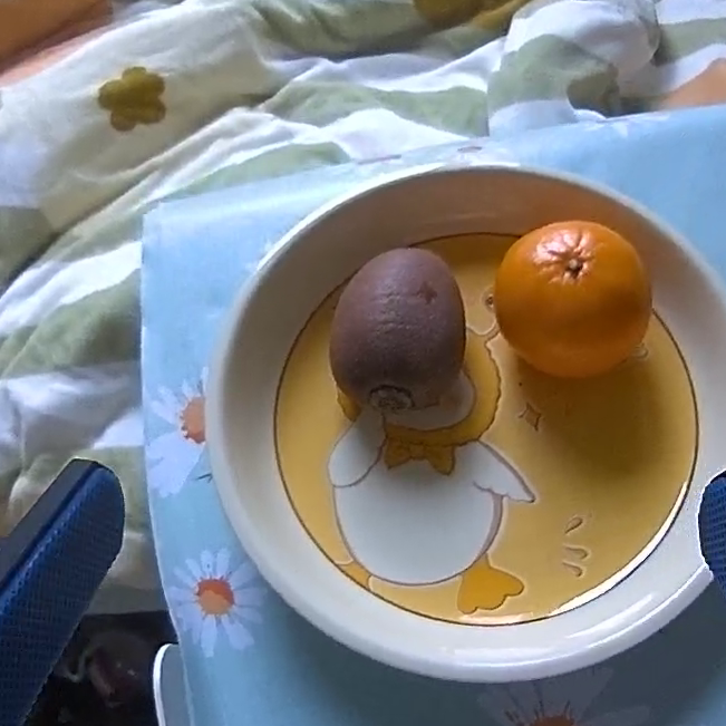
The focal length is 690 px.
**Question:** Split the photo with one vertical cut so the brown kiwi at (397, 341) and the big orange at (571, 287) land in different parts: is the big orange at (571, 287) in the left or right part?
**Answer:** right

**Question:** If this photo were mirrored by mistake, on which side of the big orange at (571, 287) would the brown kiwi at (397, 341) appear, right or left?
**Answer:** right

